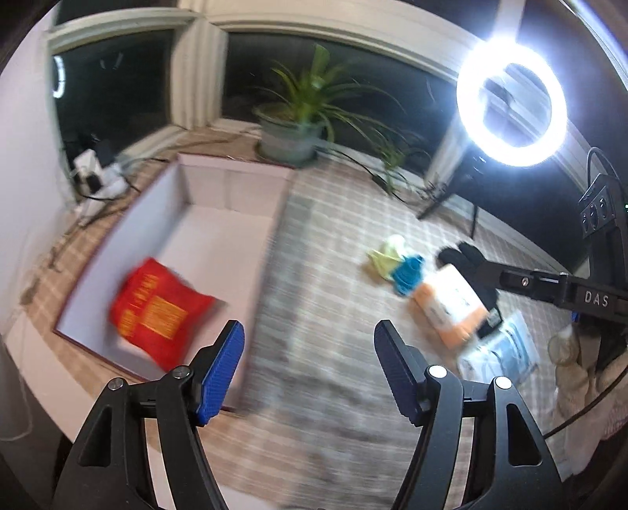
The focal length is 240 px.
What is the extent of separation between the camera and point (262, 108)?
17.77 inches

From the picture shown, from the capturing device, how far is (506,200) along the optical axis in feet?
1.765

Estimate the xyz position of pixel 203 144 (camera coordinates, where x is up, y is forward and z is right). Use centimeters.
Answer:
(30.1, 52.7, -27.5)

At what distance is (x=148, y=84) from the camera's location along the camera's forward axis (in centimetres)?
37.2

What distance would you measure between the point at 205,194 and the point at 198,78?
0.416 metres

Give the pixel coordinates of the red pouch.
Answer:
(157,310)

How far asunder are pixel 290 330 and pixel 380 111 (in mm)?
538

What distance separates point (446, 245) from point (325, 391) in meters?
0.394

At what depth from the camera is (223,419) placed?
0.195m

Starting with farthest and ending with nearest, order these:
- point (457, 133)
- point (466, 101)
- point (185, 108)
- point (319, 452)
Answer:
point (185, 108), point (457, 133), point (466, 101), point (319, 452)

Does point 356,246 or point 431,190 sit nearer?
point 356,246

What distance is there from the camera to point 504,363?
265mm

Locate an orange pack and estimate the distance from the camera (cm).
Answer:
[451, 306], 29.2 cm

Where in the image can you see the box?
[271,220]

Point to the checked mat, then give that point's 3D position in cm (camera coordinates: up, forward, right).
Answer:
(333,314), at (-6.8, 30.4, 3.0)

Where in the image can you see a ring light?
(510, 102)

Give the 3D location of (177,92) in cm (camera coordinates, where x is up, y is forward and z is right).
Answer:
(46.1, 46.5, -36.0)

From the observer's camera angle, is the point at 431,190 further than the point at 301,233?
Yes

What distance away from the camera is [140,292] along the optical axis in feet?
0.698

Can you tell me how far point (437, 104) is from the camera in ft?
1.424

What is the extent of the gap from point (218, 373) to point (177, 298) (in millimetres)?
181

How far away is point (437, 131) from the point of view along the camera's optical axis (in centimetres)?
48.6

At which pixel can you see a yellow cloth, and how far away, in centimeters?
(386, 255), 34.8 centimeters
